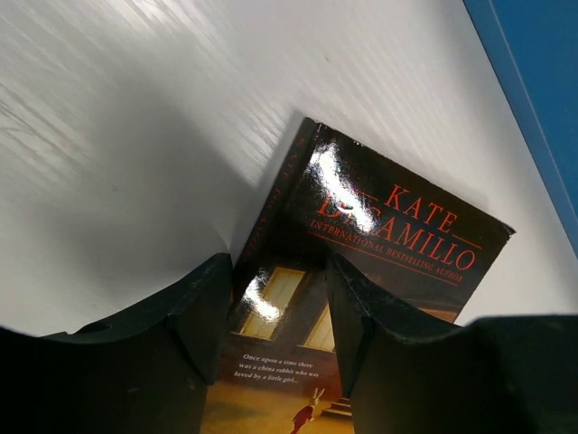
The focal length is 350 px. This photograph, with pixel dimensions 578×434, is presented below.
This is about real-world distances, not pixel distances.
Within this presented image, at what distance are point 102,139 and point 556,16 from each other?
187mm

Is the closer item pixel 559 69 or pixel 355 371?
pixel 355 371

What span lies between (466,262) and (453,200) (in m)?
0.039

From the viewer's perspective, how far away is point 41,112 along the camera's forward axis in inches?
4.13

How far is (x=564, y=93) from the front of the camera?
0.167 metres

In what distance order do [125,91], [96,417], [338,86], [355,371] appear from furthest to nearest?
[338,86] → [125,91] → [355,371] → [96,417]

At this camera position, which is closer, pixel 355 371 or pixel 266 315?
pixel 355 371

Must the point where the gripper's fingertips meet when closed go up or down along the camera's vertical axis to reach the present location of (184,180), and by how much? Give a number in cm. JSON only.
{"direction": "up", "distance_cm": 3.1}

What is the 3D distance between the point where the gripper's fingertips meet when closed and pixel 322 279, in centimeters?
2.2

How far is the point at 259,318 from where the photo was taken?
0.150m

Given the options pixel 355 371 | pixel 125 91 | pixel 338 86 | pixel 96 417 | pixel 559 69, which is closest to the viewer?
pixel 96 417

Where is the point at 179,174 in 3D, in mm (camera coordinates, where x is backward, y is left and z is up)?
(-127, 40, 17)

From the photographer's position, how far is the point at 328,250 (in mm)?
147

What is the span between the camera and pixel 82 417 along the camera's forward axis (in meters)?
0.052

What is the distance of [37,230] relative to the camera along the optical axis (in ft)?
0.381

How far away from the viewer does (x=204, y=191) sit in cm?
13.2

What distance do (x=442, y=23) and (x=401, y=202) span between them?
0.075 meters

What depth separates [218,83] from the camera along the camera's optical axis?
120mm

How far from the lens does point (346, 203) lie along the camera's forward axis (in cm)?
14.2

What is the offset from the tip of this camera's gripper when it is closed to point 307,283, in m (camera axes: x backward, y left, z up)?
(-0.002, -0.013, -0.010)

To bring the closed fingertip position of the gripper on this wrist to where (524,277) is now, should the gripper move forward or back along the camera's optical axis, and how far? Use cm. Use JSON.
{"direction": "forward", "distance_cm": 8.4}

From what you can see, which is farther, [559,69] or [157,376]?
[559,69]

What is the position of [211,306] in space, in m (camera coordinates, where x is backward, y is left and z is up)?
(-0.116, 0.026, -0.028)

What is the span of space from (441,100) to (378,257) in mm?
75

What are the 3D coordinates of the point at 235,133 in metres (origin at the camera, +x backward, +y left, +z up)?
(-0.129, 0.020, 0.032)

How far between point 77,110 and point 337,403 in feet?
0.588
